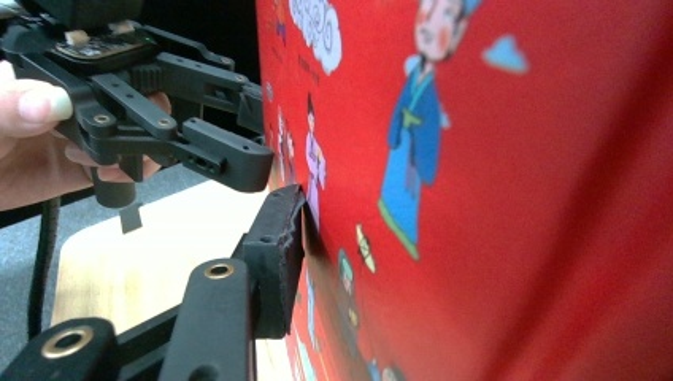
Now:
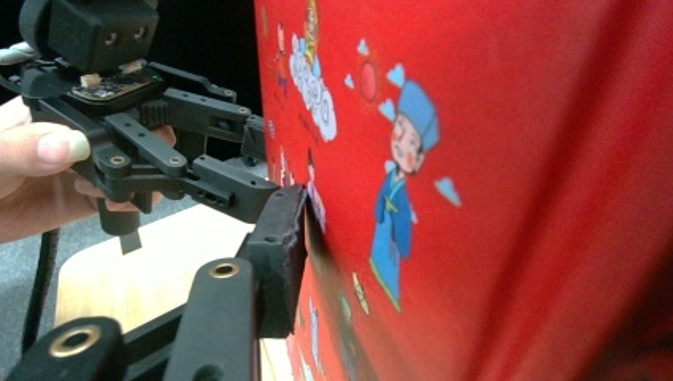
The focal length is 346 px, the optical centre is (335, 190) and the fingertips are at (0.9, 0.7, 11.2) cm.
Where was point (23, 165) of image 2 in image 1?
[4, 124]
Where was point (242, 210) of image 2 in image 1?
[234, 178]
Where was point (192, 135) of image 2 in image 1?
[189, 104]
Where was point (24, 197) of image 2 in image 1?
[17, 164]
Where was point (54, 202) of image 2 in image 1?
[48, 171]
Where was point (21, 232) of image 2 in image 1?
[15, 200]
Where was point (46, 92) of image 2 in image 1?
[29, 48]
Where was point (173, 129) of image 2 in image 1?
[168, 97]
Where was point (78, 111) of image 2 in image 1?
[63, 69]
